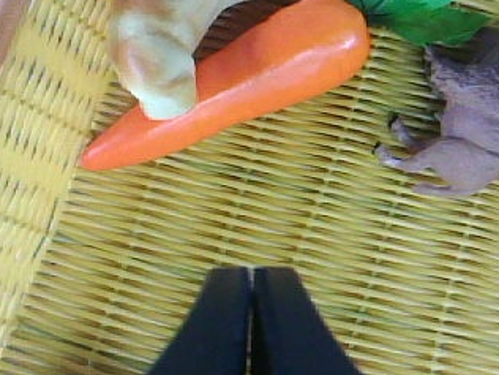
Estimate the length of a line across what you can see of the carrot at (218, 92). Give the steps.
Actual span ≈ 14.1 cm
Endpoints: (81, 161), (363, 20)
Span in pixels = √((363 - 81)² + (161 - 20)²) = 315 px
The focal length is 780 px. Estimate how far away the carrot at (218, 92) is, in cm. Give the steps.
Distance from the camera = focal length · actual span / span in pixels = 780 · 14.1 / 315 = 34.9 cm
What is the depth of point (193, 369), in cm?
8.4
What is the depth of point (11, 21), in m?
0.313
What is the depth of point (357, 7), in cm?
36.4
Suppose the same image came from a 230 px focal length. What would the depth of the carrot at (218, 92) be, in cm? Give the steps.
Distance from the camera = focal length · actual span / span in pixels = 230 · 14.1 / 315 = 10.3 cm
